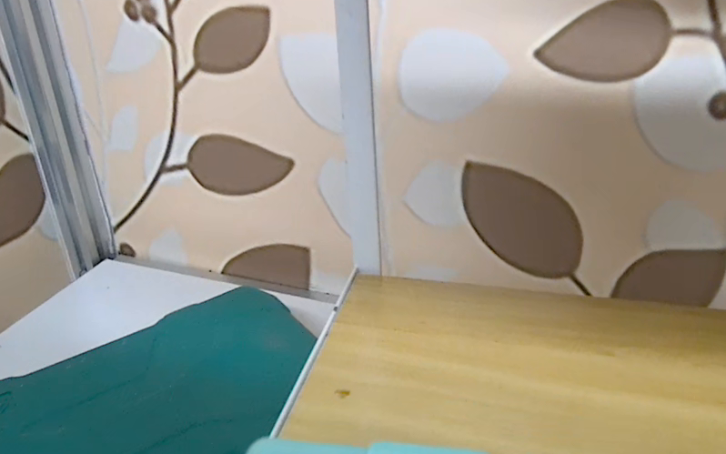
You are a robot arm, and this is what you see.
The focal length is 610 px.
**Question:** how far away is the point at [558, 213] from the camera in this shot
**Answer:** Approximately 46.2 centimeters.

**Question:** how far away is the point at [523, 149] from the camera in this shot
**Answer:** Approximately 45.3 centimeters.

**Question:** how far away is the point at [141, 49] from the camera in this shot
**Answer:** Approximately 54.8 centimeters.

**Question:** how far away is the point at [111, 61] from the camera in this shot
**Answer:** Approximately 56.4 centimeters.

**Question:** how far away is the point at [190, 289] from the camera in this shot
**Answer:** Approximately 55.7 centimeters.

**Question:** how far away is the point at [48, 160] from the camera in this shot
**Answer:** Approximately 59.4 centimeters.

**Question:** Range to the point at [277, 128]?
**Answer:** Looks like 52.9 centimeters.

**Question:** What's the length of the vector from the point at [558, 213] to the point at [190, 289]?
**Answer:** It comes to 32.5 centimeters.

